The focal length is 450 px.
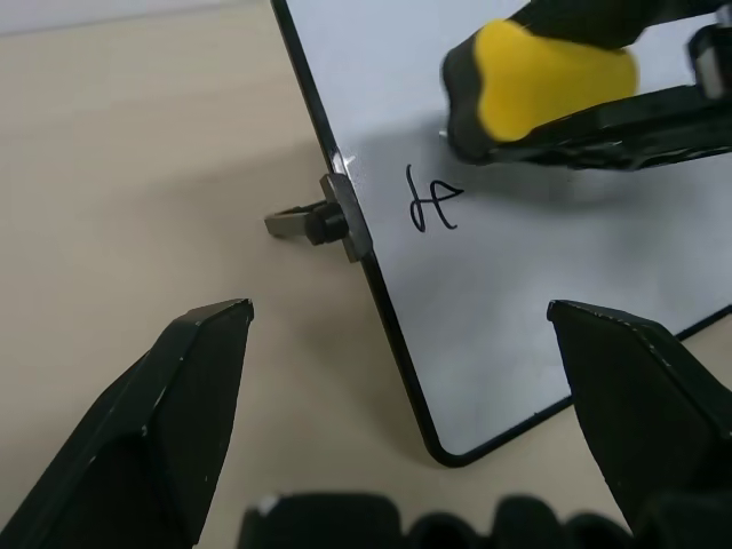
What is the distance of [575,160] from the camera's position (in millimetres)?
130

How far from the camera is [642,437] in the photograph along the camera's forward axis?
71mm

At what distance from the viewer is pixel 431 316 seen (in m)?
0.16

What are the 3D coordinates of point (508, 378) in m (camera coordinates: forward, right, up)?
(0.172, 0.054, -0.039)

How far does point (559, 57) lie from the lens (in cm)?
13.7

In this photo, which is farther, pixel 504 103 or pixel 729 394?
pixel 504 103

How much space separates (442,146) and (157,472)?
0.431 feet

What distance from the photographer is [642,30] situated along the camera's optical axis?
12.8 cm

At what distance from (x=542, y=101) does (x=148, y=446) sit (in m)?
0.14

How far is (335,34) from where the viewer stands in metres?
0.14

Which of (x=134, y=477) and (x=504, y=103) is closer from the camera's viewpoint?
(x=134, y=477)

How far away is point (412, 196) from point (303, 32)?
6.2 cm

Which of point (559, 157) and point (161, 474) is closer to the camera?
point (161, 474)

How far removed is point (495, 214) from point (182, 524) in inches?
5.51

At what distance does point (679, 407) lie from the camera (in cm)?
6.4

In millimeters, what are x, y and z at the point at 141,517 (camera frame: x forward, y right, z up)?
(63, -32, -34)

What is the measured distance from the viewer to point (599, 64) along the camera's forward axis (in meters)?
0.14

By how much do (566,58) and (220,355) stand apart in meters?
0.13

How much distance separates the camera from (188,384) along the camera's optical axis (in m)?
0.07

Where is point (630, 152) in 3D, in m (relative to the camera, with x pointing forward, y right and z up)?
(0.127, 0.076, 0.035)
